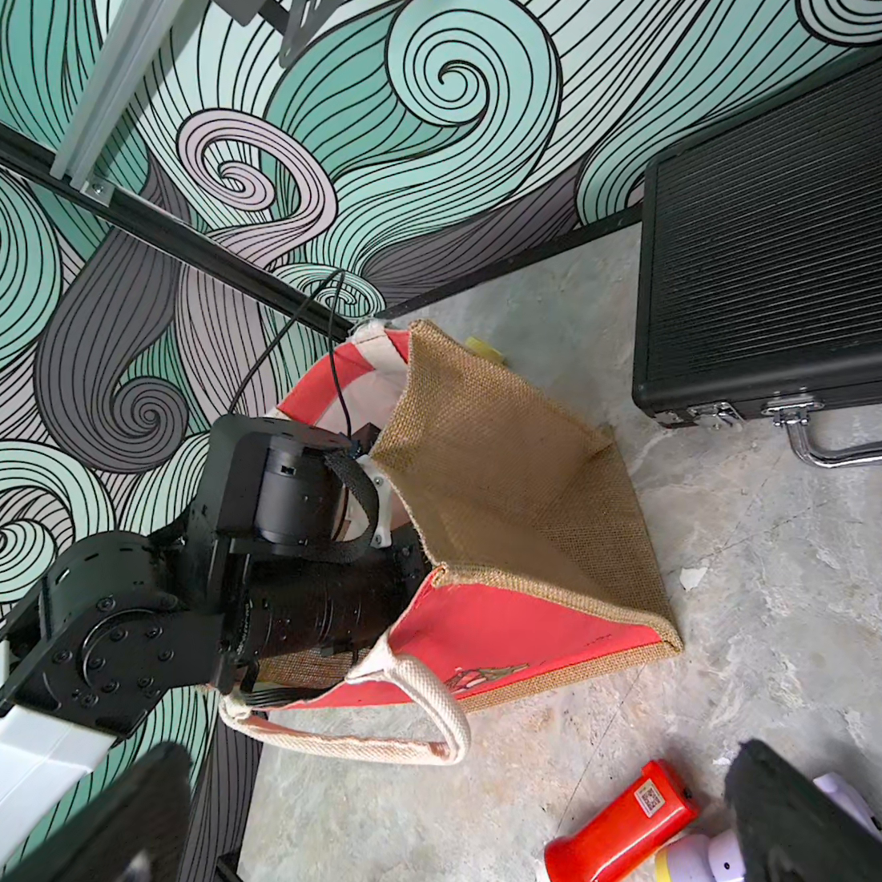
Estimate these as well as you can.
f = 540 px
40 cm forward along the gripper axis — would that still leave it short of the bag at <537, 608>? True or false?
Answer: false
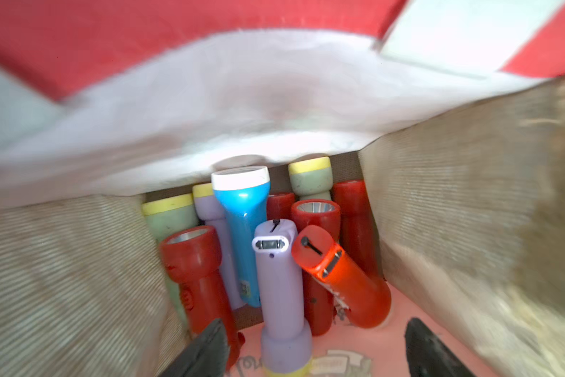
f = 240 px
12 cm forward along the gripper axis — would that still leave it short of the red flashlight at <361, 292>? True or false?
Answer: false
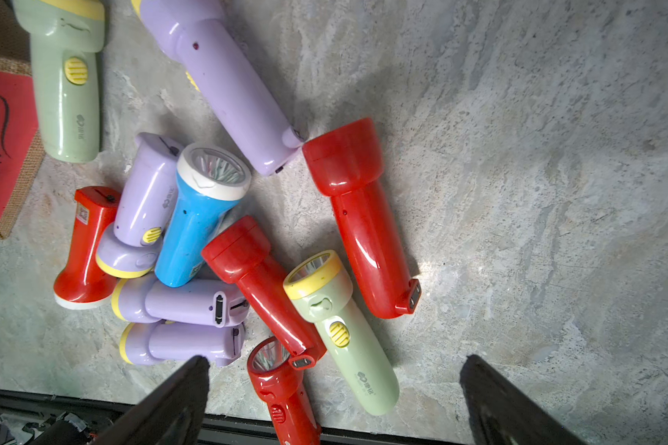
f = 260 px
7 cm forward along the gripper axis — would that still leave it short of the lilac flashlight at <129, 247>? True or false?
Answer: true
